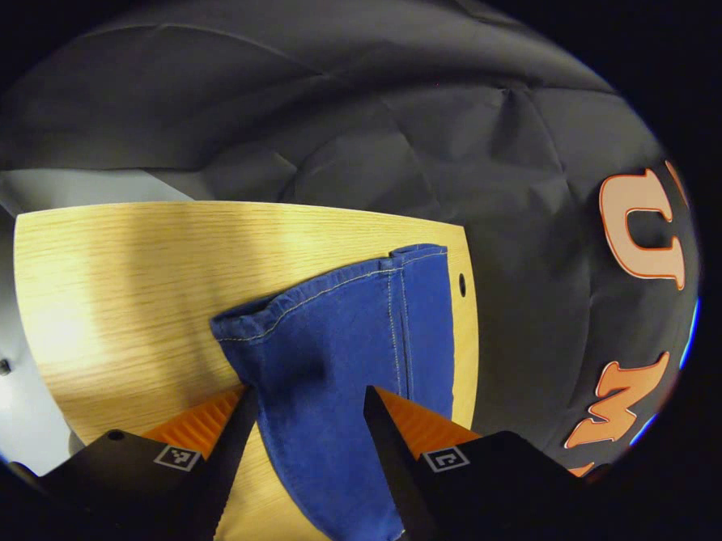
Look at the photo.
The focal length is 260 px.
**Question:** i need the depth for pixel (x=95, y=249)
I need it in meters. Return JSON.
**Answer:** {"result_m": 0.073}

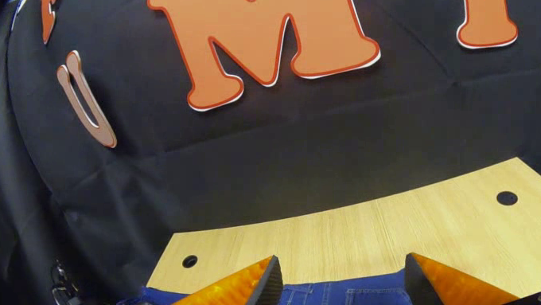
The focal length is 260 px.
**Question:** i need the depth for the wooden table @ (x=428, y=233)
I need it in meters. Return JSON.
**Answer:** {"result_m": 0.436}

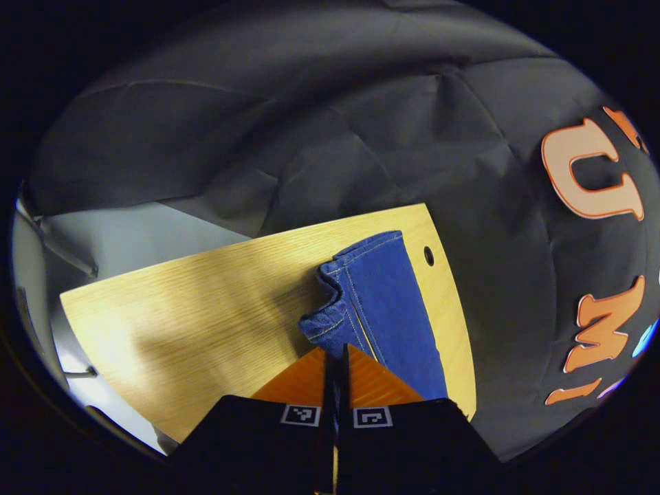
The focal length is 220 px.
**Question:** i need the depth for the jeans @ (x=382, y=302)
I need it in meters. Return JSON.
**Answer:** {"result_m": 0.341}

